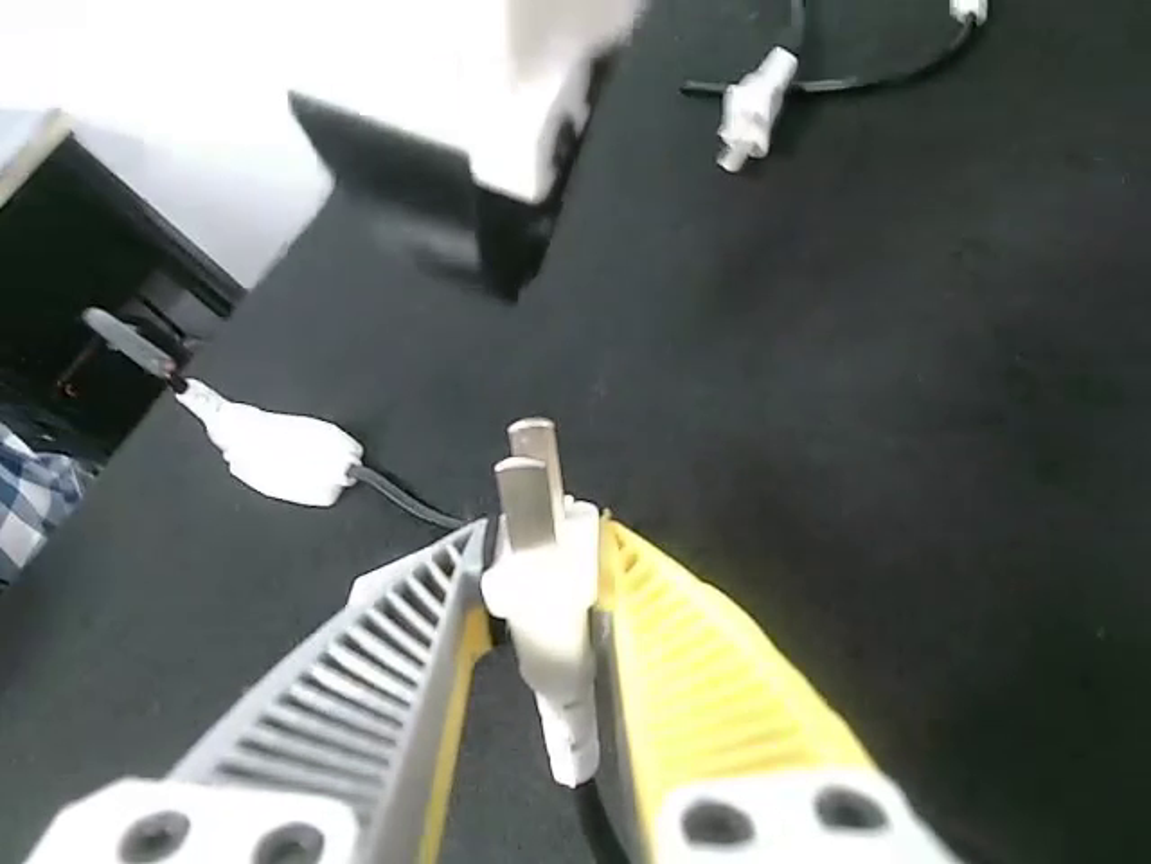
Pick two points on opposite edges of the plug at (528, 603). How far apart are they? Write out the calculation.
Physical span ≈ 1.5 cm
Edge pixels: (484, 603), (594, 603)
Span in pixels = 594 − 484 = 110 px
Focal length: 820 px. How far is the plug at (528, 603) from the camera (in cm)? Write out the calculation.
Distance = focal length × physical span / span in pixels = 820 × 1.5 / 110 = 11.2 cm
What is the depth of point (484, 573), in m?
0.111
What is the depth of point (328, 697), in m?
0.088
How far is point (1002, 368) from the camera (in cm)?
20.1
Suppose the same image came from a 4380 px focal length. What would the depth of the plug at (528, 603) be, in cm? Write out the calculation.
Distance = focal length × physical span / span in pixels = 4380 × 1.5 / 110 = 59.7 cm
